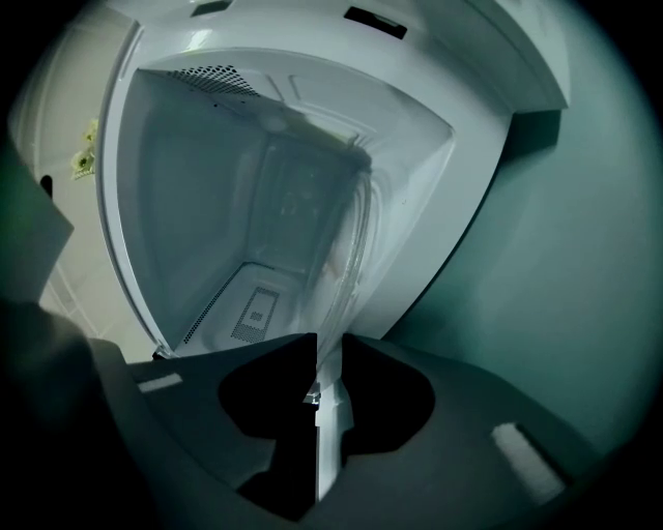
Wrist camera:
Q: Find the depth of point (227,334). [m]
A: About 0.206 m.
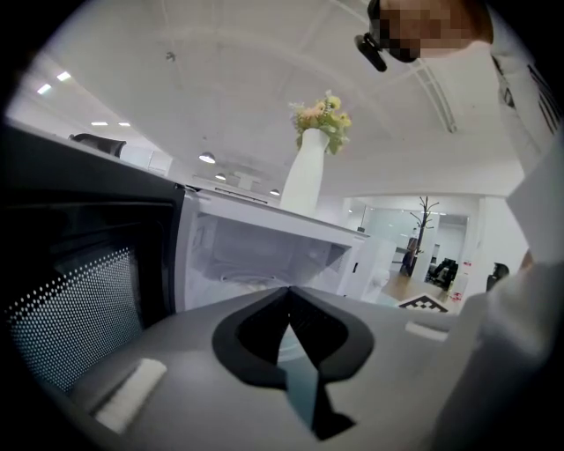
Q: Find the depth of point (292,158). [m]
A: About 4.405 m.
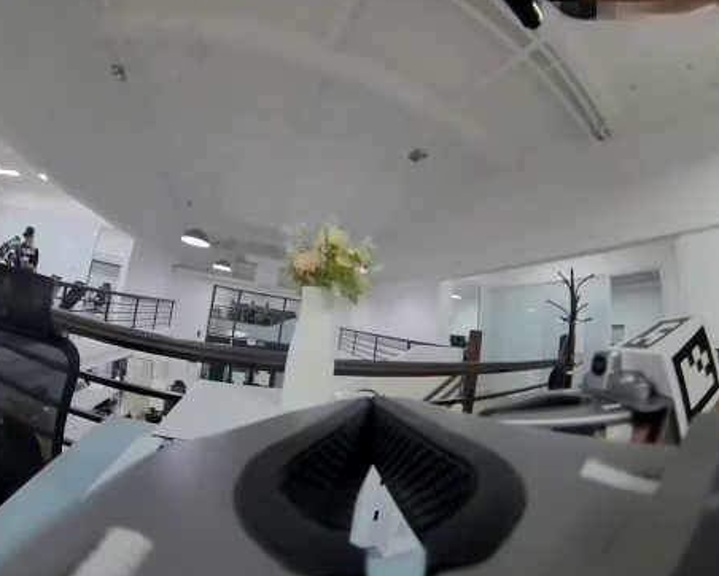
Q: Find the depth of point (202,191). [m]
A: About 3.753 m.
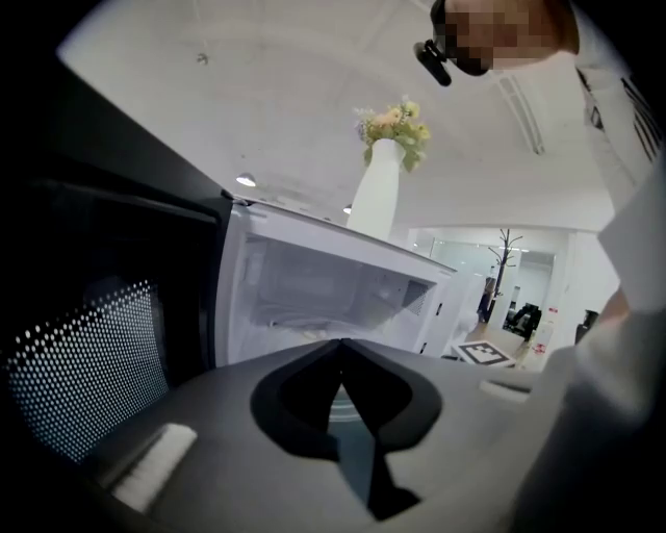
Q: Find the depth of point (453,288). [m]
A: About 0.233 m.
